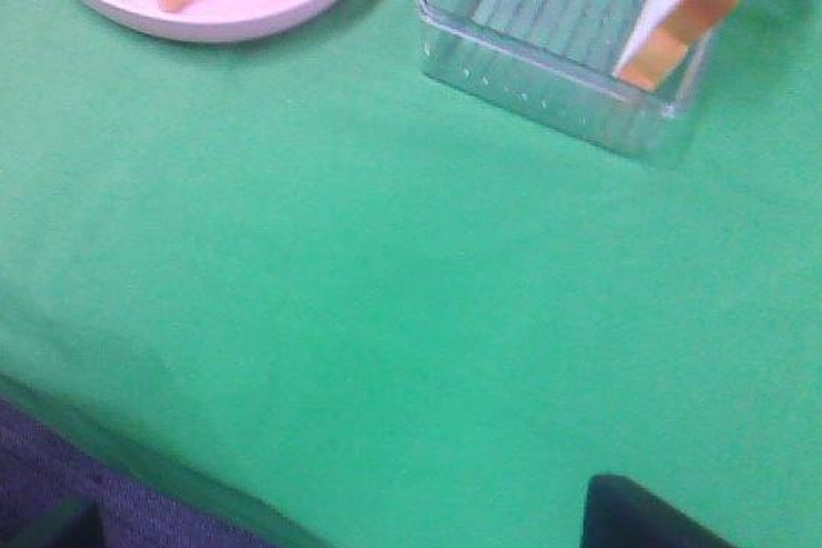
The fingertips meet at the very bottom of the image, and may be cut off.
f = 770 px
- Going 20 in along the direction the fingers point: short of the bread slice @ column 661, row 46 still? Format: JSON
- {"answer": false}
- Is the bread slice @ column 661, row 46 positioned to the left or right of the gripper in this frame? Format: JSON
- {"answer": "right"}
